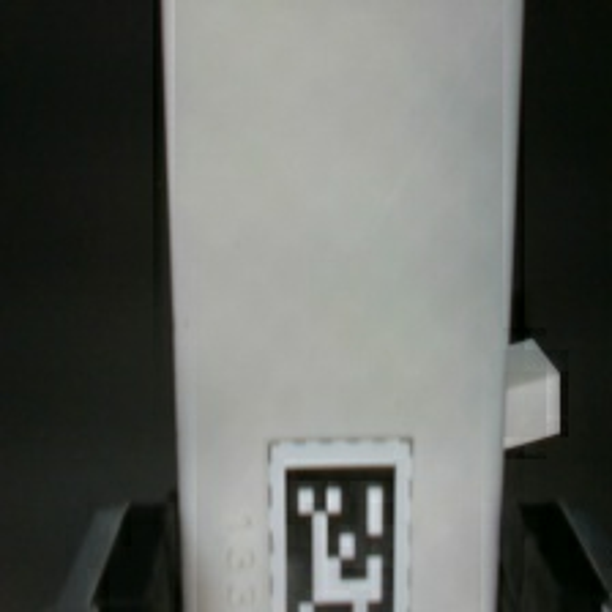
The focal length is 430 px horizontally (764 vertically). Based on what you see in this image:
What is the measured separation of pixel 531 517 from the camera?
0.246 feet

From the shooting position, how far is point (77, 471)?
26.8cm

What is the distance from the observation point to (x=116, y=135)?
0.768 feet

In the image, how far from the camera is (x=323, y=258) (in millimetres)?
72

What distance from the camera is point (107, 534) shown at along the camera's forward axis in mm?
73

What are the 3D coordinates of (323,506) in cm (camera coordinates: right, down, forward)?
(0.2, 2.1, 7.8)

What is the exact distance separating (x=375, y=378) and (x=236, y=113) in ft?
0.113

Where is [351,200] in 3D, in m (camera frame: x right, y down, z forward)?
(0.007, -0.009, 0.071)

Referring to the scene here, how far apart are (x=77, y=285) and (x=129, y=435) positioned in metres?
0.059

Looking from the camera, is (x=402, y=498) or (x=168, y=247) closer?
(x=402, y=498)

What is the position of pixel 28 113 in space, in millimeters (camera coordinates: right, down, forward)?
(-151, -57, 231)

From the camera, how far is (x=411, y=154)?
0.070m

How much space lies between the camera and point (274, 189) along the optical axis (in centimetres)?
7.1

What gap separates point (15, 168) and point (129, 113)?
67 millimetres

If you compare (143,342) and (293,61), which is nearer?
(293,61)

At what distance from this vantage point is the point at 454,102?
0.069 meters

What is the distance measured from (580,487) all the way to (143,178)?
0.285 metres

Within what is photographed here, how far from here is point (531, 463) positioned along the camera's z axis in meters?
0.271

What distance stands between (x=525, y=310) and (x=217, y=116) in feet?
0.762

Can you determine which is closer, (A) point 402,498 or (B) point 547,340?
(A) point 402,498
